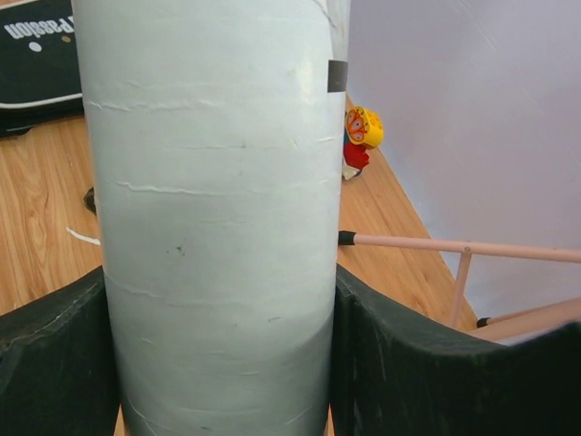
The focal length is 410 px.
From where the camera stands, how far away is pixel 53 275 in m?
0.293

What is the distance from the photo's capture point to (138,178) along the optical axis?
73 mm

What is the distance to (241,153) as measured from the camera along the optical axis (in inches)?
2.83

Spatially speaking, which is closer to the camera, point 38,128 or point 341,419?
point 341,419

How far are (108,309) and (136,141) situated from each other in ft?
0.151

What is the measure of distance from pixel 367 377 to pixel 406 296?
55.0cm

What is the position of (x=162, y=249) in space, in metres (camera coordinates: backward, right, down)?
(-0.076, -0.025, 0.006)

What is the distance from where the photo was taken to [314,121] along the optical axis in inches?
3.07

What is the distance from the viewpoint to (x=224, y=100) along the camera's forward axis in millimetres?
69

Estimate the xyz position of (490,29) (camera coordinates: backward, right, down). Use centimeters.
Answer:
(-68.4, 31.6, -30.0)

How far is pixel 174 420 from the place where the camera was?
0.089 metres

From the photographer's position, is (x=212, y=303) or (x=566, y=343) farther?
(x=212, y=303)

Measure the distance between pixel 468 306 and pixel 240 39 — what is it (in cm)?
75.5

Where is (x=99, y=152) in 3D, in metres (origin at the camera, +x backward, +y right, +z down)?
(-0.077, -0.038, -0.013)

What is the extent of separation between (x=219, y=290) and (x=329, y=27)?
53 millimetres

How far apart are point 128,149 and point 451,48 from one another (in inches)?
30.17

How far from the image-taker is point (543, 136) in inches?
26.05

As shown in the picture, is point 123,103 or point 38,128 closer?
point 123,103

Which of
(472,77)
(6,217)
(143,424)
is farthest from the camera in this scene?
(472,77)

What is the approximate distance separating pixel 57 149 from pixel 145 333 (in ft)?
1.068

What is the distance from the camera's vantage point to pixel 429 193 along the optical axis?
774 millimetres

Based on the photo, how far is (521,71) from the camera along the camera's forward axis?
667 mm

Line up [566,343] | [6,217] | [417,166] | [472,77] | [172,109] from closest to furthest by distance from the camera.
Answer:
[566,343] < [172,109] < [6,217] < [472,77] < [417,166]
